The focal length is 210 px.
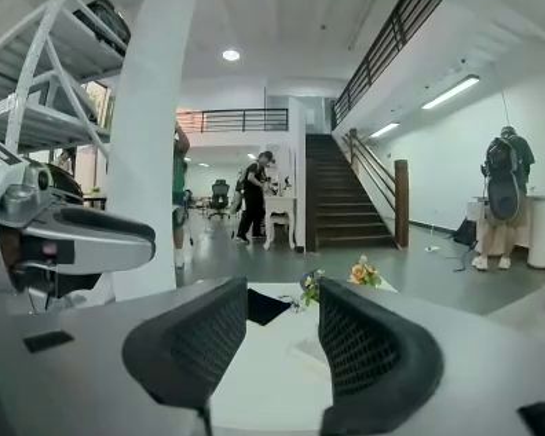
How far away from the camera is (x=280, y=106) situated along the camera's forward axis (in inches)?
226.28

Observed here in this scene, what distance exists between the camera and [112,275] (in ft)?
2.96

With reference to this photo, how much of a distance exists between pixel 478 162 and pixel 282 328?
3438mm

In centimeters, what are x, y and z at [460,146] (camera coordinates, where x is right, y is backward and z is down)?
(293.7, -242.0, -100.2)

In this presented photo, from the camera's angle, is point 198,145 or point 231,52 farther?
point 198,145

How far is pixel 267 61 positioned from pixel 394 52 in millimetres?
4116

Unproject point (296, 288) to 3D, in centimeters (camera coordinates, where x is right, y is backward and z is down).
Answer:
(9.4, -82.9, 28.2)

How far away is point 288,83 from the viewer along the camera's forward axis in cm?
556.3

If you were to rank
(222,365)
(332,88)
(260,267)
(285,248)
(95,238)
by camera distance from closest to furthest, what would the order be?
(222,365), (95,238), (260,267), (285,248), (332,88)

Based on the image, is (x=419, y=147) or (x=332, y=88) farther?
(x=332, y=88)

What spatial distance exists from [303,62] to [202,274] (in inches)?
241.58

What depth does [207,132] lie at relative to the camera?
5.96 metres

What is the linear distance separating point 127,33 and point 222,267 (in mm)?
2305

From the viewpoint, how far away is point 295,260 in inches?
102.15

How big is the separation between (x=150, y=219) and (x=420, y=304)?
1072mm

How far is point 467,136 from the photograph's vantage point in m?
2.25

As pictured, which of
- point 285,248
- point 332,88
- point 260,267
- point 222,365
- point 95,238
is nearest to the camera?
point 222,365

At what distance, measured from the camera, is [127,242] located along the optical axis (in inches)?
7.17

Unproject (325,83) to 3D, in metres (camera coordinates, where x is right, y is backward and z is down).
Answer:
(1.655, -5.535, -4.187)

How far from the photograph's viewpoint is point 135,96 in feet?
2.55

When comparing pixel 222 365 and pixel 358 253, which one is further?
pixel 358 253

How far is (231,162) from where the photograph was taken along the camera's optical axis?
240.67 inches

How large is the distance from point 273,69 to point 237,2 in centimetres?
232.5
